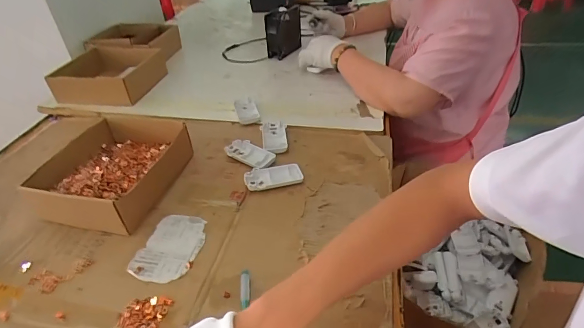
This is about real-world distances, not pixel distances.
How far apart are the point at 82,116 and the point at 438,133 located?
80.3 centimetres

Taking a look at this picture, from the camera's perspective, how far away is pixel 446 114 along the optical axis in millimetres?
807

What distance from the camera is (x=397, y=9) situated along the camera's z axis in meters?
1.031

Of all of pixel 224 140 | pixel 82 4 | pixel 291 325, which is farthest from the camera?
pixel 82 4

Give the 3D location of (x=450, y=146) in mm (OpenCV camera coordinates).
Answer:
(372, -42, 873)

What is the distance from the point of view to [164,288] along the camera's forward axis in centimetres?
47.5

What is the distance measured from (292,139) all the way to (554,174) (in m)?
0.480

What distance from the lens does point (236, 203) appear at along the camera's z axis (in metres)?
0.588

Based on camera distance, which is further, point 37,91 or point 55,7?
point 55,7

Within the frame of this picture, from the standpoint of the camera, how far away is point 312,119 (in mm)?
753

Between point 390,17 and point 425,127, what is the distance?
43.4 cm

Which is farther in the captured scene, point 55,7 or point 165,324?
point 55,7

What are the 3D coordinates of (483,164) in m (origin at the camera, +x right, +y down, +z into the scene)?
(0.180, 0.000, 0.350)

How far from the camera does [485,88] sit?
2.638 feet

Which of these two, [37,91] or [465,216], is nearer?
[465,216]

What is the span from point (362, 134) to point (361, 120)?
0.130ft

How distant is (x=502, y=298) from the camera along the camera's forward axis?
67.1 cm

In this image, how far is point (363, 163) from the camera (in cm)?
65.6

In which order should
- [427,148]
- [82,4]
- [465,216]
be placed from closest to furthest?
[465,216] < [427,148] < [82,4]

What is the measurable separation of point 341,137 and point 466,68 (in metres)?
0.290

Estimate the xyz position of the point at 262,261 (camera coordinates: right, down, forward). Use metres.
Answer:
(-0.040, 0.131, 0.499)

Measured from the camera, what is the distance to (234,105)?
794 mm

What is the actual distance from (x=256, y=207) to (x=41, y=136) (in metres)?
0.530
